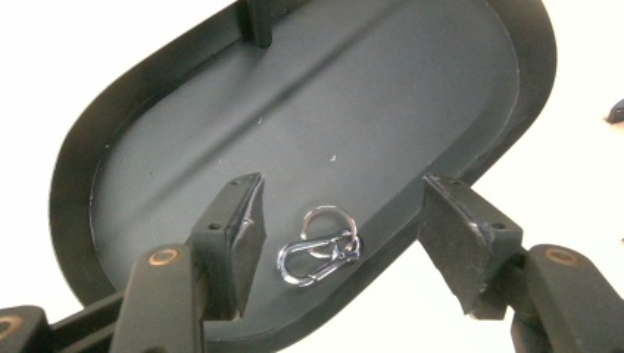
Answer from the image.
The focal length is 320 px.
What width must the gripper clear to close on the carabiner clip seen at (348,255)? 0.8 in
Let me check the distance from the dark oval tray seen at (393,91) to the carabiner clip seen at (348,255). 4.2 in
Depth reading at the carabiner clip seen at (348,255)? 7.0 in
I'm curious how long the carabiner clip seen at (348,255) is. 1.8 in
How far off is the dark oval tray seen at (393,91) from whoever took this picture? 8.0 in
